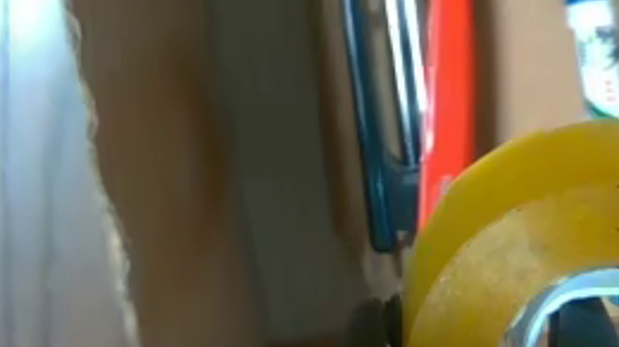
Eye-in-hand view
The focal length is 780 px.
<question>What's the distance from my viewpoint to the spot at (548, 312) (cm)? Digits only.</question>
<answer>8.2</answer>
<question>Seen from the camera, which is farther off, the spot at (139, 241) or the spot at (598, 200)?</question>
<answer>spot at (139, 241)</answer>
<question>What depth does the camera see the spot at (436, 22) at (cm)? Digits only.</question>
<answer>22.7</answer>
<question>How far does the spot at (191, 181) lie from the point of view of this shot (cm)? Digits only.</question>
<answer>21.8</answer>
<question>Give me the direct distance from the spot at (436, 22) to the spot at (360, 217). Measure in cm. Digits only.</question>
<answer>7.1</answer>
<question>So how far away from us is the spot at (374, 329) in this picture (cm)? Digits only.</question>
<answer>8.5</answer>
